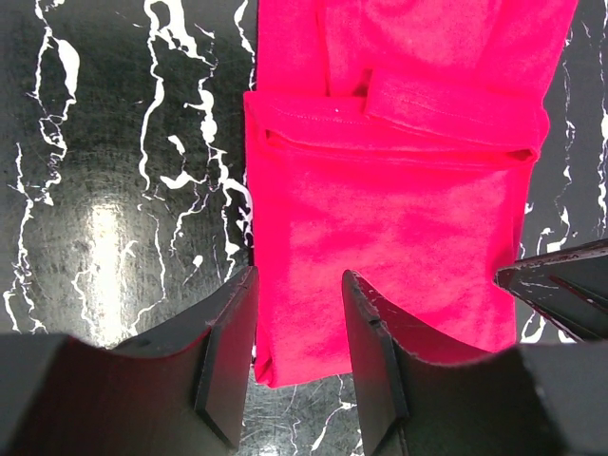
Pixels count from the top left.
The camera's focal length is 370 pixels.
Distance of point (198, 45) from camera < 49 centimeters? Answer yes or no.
Yes

